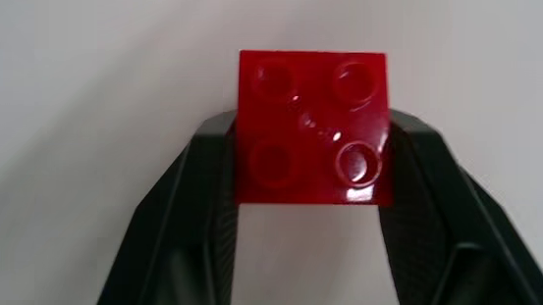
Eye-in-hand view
the red cube near <312, 126> real width ... 3.2 cm
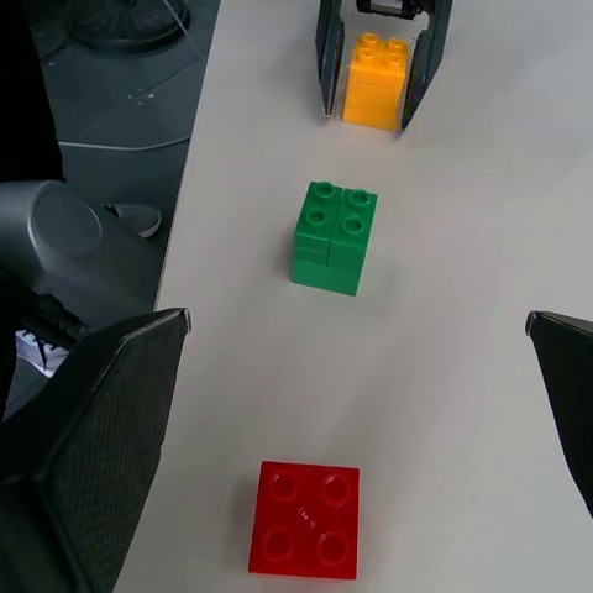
the yellow-orange cube near <378, 62> real width ... 3.1 cm
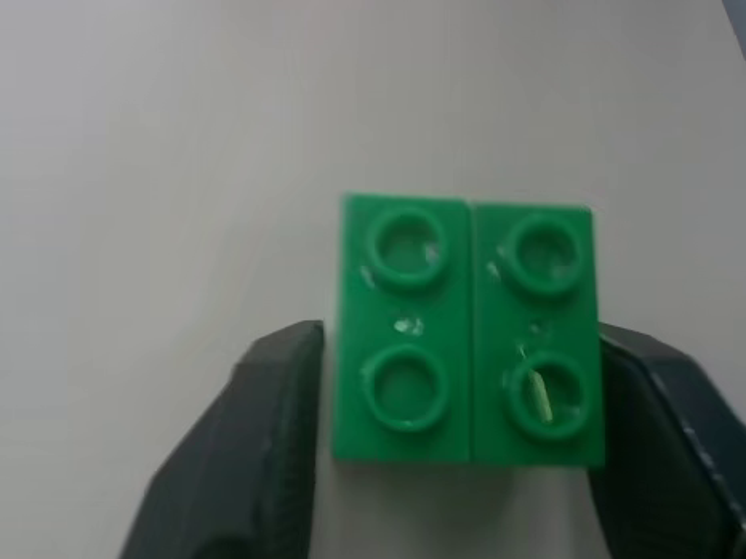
the green cube near <404, 292> real width ... 1.7 cm
